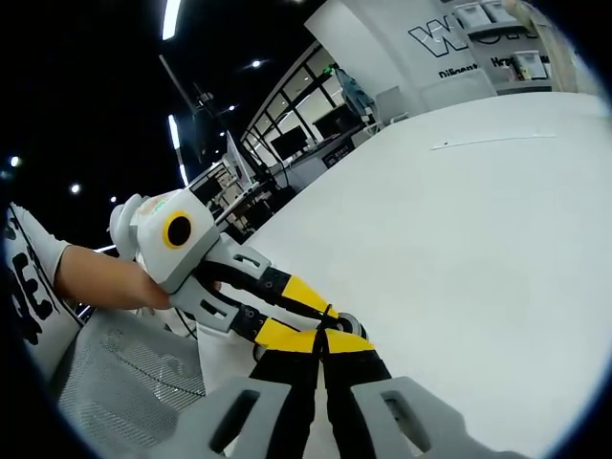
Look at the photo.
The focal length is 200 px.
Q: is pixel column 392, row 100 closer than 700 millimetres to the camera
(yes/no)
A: No.
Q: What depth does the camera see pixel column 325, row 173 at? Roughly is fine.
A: Roughly 747 millimetres.
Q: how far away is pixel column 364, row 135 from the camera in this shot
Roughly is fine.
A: That's 2077 millimetres.
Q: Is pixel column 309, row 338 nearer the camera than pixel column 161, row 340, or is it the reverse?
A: Looks like pixel column 309, row 338.
